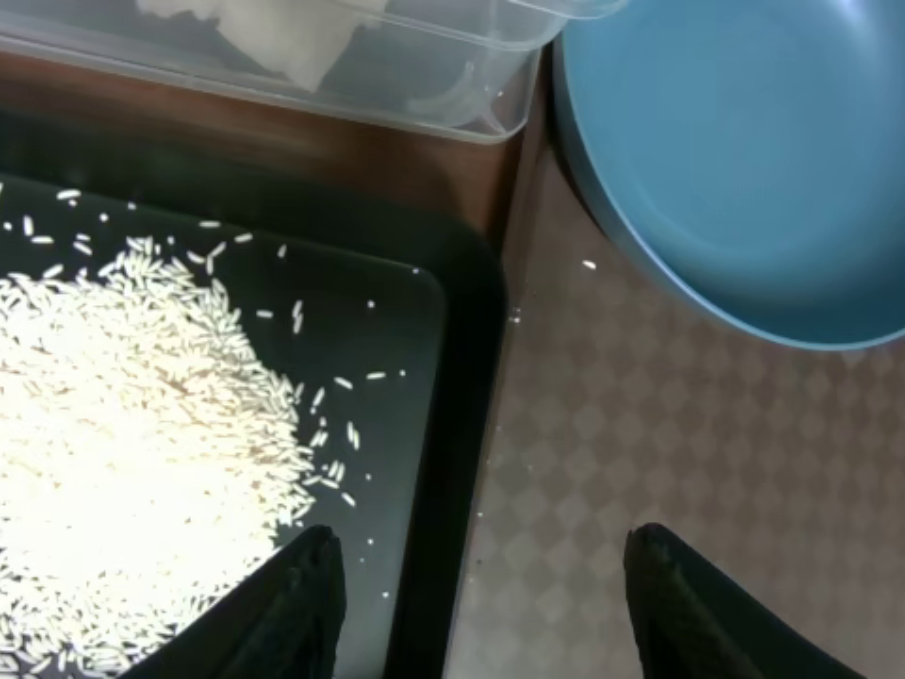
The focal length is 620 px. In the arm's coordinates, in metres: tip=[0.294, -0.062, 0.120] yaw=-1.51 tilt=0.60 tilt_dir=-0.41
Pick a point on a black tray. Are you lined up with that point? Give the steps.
Black tray: at (393, 255)
Where the gripper would land if it went straight down: (370, 460)
Error right in the picture ≈ 0.006 m
Error up in the picture ≈ 0.073 m
Picture right, in the arm's axes = (cos(yaw), sin(yaw)) = (cos(-1.51), sin(-1.51)) = (0.061, -0.998)
Picture up, in the arm's axes = (-sin(yaw), cos(yaw)) = (0.998, 0.061)
Move = error right × picture right + error up × picture up = 0.006 × (0.061, -0.998) + 0.073 × (0.998, 0.061) = (0.073, -0.002) m
Goal = tip + move = (0.294, -0.062) + (0.073, -0.002) = (0.367, -0.064) m
Length of the move = √(0.073² + (-0.002)²) = 0.073 m
Lined up (within 0.02 m)? 0.073 ≥ 0.02, so no
